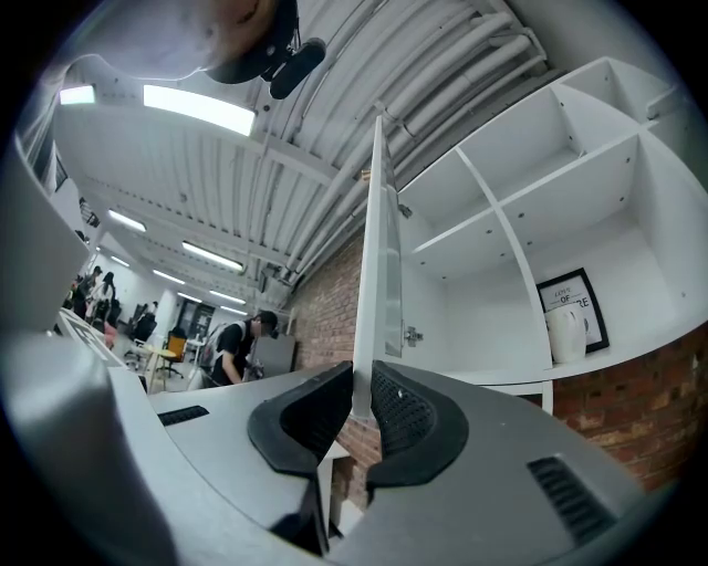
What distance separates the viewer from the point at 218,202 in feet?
5.902

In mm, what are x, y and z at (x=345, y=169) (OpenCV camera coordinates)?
(-97, -816, 1080)

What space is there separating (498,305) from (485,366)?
18.2cm

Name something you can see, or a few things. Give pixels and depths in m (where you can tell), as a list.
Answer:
- cabinet door (374, 255): 0.138 m
- shelves (552, 221)

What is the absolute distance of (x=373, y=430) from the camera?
68.3 centimetres

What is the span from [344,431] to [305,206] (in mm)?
2201

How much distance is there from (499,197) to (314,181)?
166.2cm

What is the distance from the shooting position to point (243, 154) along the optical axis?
1.253 m

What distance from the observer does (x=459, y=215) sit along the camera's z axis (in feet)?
1.968

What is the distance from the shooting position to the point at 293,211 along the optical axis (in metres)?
1.967

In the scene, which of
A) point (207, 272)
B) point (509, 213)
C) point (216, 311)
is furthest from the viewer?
point (216, 311)

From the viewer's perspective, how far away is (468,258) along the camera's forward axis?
0.427m

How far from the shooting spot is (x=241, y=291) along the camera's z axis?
3.837 metres

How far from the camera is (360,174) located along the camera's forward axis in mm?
1385

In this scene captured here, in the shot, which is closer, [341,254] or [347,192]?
[347,192]

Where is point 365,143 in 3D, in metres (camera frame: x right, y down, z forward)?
(0.042, -0.896, 0.896)

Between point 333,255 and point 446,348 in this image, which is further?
point 333,255

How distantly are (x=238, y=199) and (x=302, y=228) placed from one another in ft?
3.140
